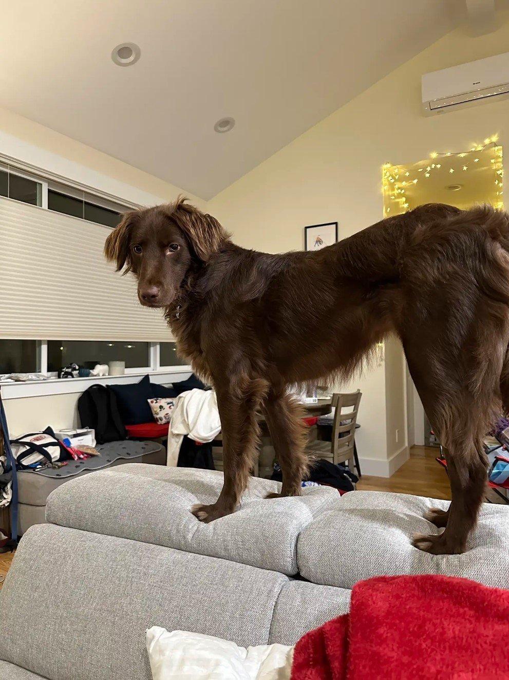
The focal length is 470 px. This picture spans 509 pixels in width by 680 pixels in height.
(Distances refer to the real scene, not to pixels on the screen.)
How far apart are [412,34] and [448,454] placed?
16.5 feet

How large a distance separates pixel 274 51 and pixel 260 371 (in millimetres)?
3907

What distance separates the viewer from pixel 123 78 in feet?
12.3

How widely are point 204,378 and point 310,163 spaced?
4.77 meters

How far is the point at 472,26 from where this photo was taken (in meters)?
4.48

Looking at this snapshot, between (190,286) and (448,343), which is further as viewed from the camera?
(190,286)

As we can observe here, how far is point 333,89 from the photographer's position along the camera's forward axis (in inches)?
195

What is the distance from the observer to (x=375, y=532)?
915 millimetres

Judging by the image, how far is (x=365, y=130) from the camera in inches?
203

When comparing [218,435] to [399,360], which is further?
[399,360]

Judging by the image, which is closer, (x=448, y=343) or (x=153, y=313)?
(x=448, y=343)

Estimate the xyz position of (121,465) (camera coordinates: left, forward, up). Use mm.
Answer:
(426, 1495, -403)

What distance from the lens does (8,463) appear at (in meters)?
3.07

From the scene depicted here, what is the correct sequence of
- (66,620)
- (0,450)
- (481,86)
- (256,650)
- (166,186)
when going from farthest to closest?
(166,186) → (481,86) → (0,450) → (66,620) → (256,650)

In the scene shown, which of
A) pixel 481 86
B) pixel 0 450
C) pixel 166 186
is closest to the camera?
pixel 0 450

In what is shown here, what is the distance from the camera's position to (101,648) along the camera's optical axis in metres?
0.93

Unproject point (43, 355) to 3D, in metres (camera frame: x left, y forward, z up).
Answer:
(1.83, 4.05, -0.13)

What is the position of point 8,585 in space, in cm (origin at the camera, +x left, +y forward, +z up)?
(60, 114, -60)

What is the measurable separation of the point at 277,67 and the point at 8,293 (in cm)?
308

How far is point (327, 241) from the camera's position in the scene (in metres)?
5.23

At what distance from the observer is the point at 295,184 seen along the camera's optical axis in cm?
551

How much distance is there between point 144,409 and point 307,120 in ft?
12.0

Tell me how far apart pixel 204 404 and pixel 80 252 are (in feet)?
6.29
